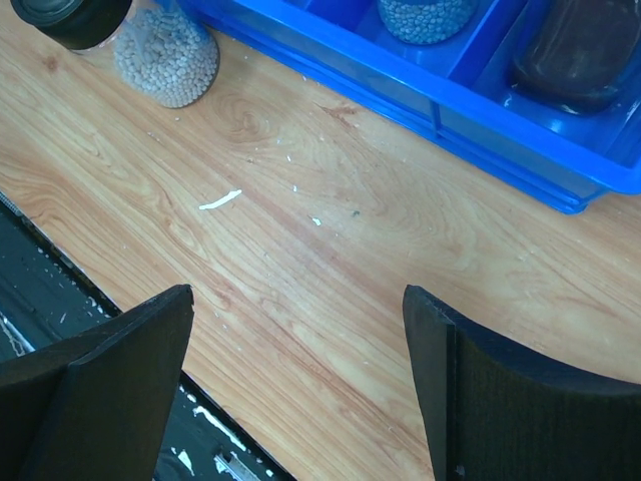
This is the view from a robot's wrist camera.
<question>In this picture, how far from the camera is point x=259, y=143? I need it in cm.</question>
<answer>29 centimetres</answer>
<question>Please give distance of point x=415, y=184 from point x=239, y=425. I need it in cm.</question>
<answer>19 centimetres</answer>
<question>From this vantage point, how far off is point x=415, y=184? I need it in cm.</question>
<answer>26 centimetres</answer>
